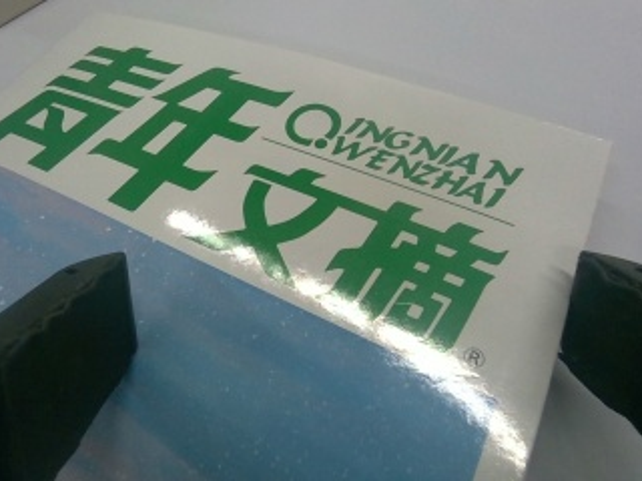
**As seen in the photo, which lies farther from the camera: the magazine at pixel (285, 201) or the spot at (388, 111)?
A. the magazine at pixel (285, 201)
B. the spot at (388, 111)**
B

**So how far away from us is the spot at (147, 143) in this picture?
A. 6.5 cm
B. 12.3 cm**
B

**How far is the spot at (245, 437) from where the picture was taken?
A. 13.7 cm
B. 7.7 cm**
B

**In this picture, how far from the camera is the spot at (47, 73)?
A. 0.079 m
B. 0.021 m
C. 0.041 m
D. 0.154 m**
D

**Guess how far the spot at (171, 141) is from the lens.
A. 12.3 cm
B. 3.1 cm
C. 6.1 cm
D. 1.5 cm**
A

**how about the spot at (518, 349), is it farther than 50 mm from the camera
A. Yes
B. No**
A

